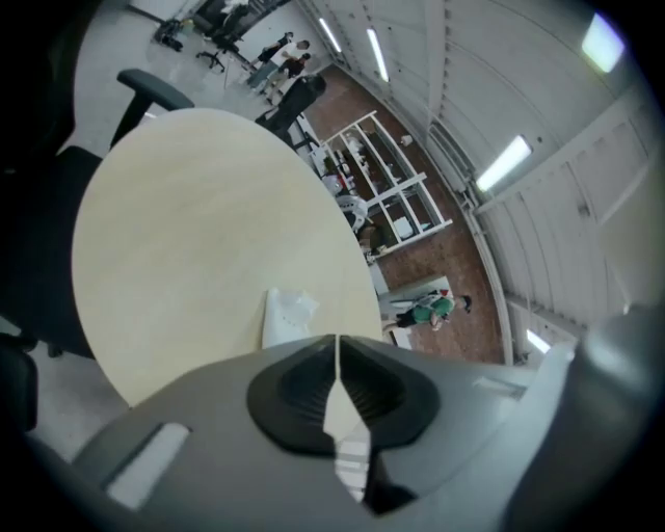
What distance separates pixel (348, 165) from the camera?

Approx. 3.17m

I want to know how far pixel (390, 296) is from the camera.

Approx. 2.78m

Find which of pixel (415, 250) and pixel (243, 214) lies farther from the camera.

Pixel (415, 250)

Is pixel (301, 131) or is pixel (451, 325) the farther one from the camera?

Pixel (301, 131)

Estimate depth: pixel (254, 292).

Approx. 0.20m

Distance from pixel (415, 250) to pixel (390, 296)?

Approx. 1.09m

